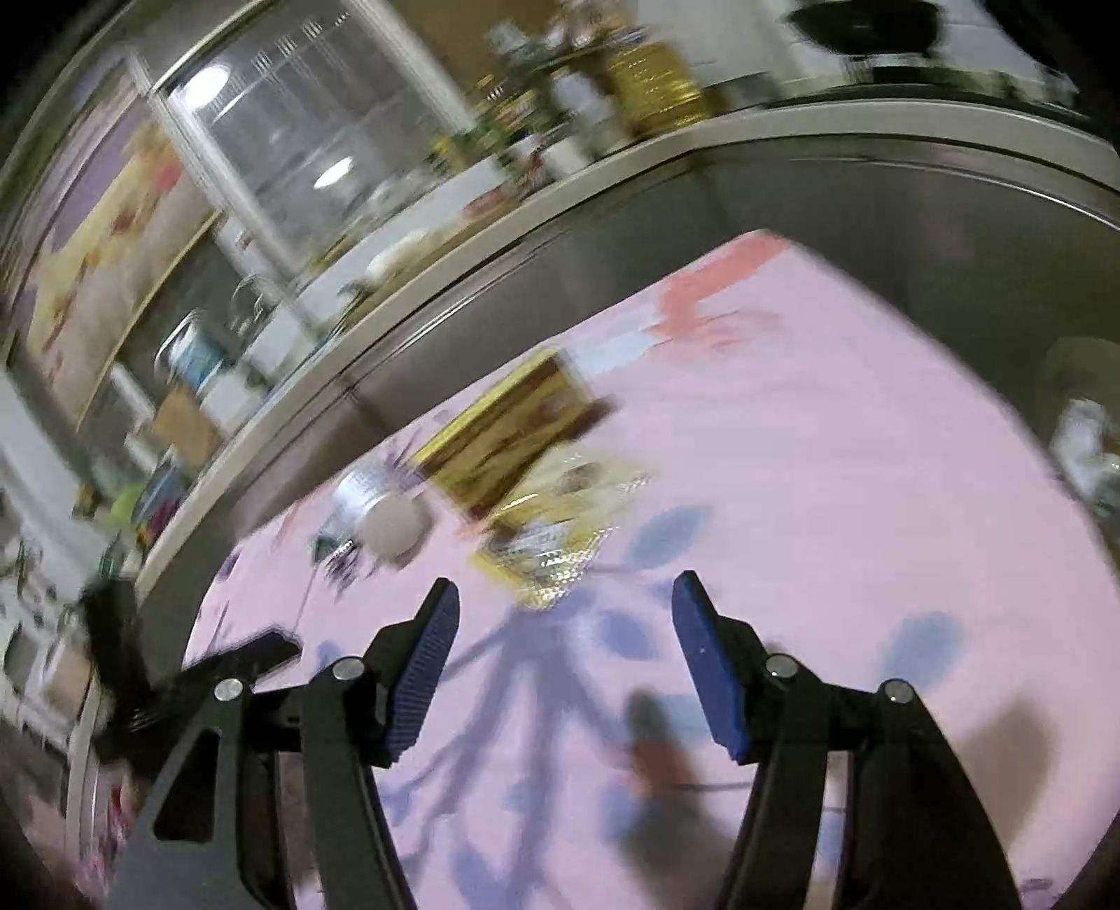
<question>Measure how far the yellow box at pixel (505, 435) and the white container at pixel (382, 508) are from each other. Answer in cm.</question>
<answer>About 11.0 centimetres</answer>
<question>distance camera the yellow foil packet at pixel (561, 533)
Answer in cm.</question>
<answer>About 24.1 centimetres</answer>
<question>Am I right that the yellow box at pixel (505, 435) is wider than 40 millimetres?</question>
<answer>Yep</answer>
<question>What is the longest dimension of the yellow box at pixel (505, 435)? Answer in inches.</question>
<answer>About 4.7 inches</answer>
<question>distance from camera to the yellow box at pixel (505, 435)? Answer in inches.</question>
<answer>About 11.0 inches</answer>
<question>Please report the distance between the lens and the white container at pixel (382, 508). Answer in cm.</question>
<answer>About 29.7 centimetres</answer>
